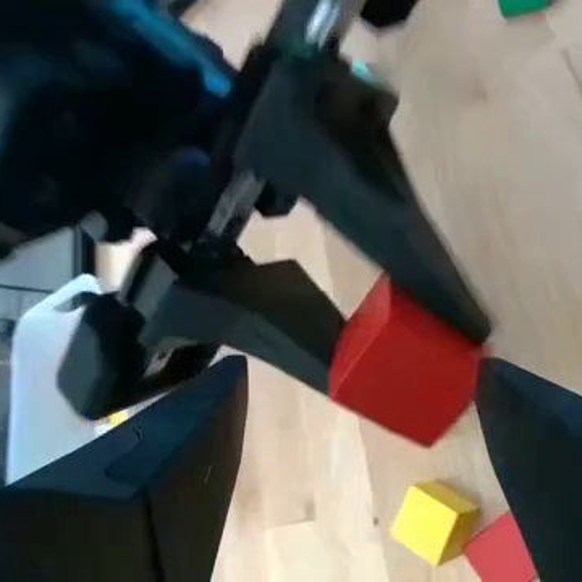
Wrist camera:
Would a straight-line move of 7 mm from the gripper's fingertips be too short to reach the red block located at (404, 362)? yes
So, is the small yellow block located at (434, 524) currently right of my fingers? yes
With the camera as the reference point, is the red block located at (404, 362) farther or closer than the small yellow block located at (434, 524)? closer
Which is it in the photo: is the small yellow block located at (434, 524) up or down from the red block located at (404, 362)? down
